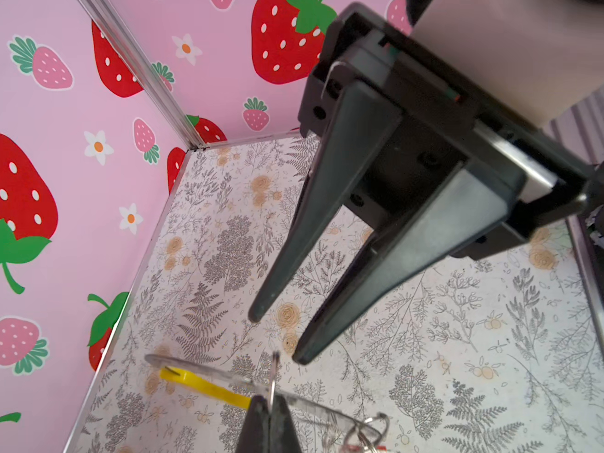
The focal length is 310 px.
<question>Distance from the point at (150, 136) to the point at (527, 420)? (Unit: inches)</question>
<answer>My estimate is 31.4 inches.</answer>
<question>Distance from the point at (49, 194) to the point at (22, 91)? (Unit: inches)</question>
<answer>My estimate is 6.1 inches.</answer>
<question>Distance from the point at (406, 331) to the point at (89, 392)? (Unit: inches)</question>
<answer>My estimate is 21.8 inches.</answer>
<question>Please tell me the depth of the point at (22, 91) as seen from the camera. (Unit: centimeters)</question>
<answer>It's about 45.3 centimeters away.</answer>
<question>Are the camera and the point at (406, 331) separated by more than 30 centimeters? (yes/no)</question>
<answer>Yes</answer>
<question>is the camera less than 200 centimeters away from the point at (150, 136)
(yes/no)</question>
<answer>Yes</answer>
